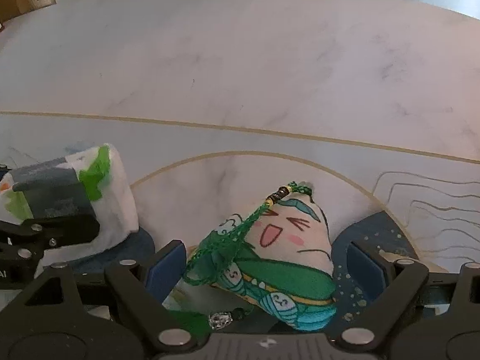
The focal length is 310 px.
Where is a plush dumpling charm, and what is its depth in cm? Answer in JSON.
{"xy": [286, 251], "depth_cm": 13.7}
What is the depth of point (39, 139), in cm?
25.0
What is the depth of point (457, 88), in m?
0.259
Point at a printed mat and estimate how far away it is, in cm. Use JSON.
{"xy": [386, 238], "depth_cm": 18.2}
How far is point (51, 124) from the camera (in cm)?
26.0
